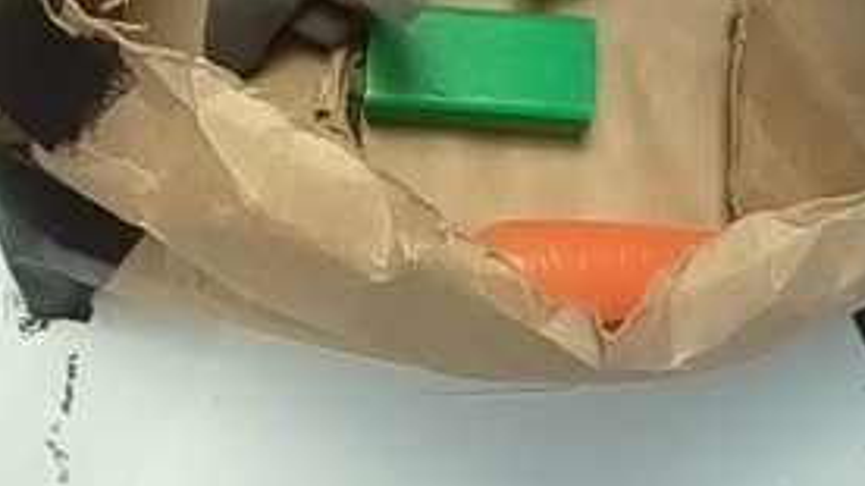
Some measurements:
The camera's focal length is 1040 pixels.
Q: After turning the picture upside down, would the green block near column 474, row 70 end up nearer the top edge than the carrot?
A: No
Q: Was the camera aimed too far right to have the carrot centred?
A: No
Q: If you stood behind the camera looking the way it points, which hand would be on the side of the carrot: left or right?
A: Right
